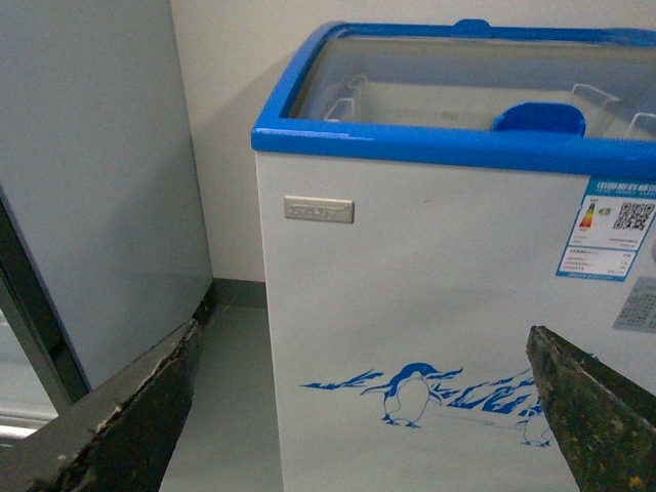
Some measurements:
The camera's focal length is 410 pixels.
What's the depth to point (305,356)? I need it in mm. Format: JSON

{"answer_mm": 516}

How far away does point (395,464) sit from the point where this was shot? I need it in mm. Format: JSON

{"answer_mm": 611}

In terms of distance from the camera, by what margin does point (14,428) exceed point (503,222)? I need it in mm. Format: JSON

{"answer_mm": 370}

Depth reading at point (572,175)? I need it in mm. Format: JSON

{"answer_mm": 347}

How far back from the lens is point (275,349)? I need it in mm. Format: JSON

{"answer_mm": 520}

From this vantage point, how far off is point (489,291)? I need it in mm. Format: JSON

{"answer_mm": 423}

